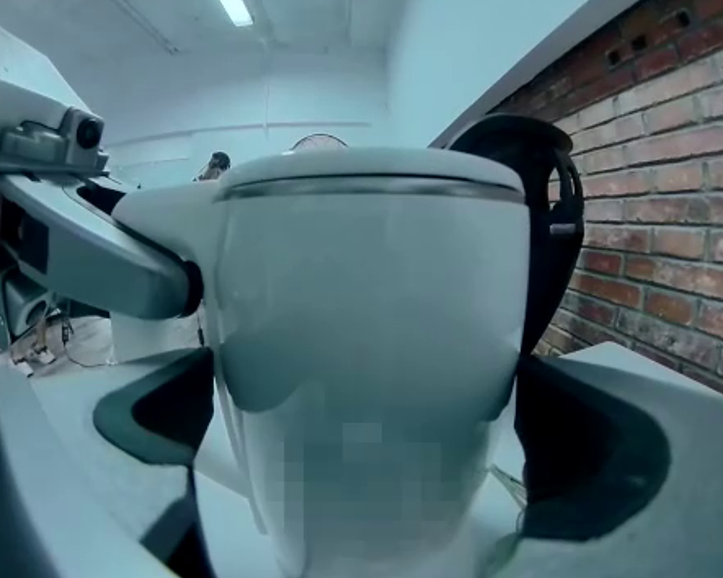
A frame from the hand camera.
Question: Find the depth of the surface at (524, 368).
A: 0.070 m B: 0.099 m
Answer: B

Question: Quick one: the surface at (185, 360) or the surface at (315, 170), which is farther out from the camera?
A: the surface at (185, 360) B: the surface at (315, 170)
Answer: A

Question: How far into the scene is the surface at (506, 43), counting from the camera?
A: 0.202 m B: 0.417 m C: 0.098 m D: 0.047 m
Answer: B

